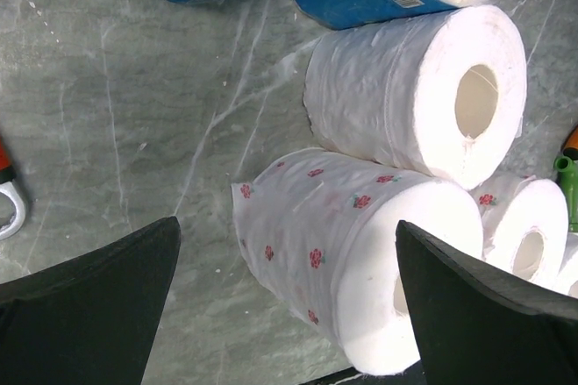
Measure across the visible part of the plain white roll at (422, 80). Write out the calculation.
Real size ≈ 13.9 cm
Opposite edges: (315, 50), (522, 109)
Size in the image = √((522 − 315)² + (109 − 50)²) = 215 px
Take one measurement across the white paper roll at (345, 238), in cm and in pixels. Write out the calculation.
Real size ≈ 9.5 cm
Opposite edges: (299, 317), (388, 167)
Size in the image = √((388 − 299)² + (317 − 167)²) = 174 px
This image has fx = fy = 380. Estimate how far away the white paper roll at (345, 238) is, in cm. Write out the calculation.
Depth = focal length × real size ÷ size in the image = 380 × 9.5 ÷ 174 = 20.7 cm
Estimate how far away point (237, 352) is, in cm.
28.7
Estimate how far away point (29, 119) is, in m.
0.187
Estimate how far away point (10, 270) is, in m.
0.197
